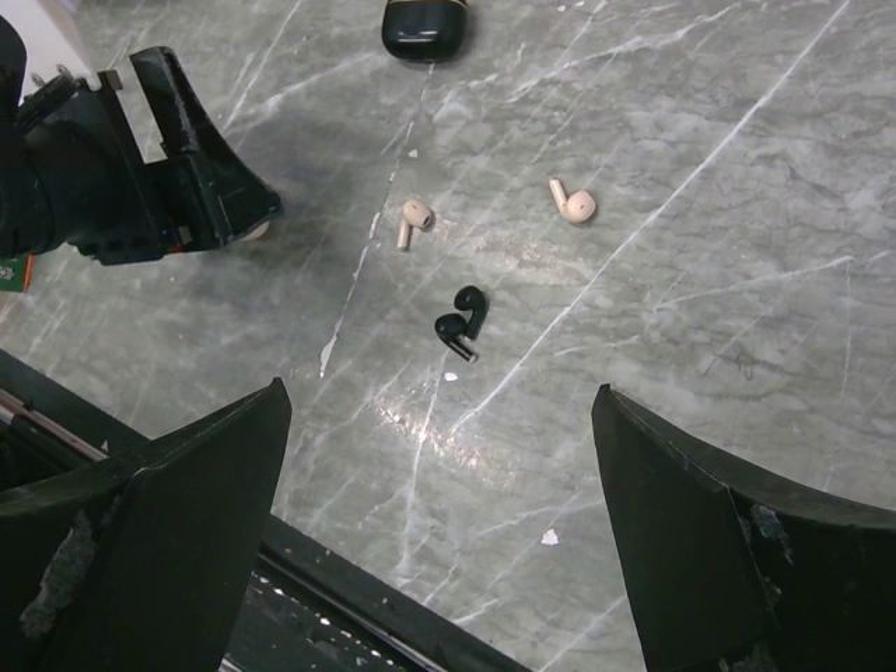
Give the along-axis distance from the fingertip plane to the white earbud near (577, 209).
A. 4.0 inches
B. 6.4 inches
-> B
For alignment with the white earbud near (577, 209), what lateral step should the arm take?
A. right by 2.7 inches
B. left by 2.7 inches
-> A
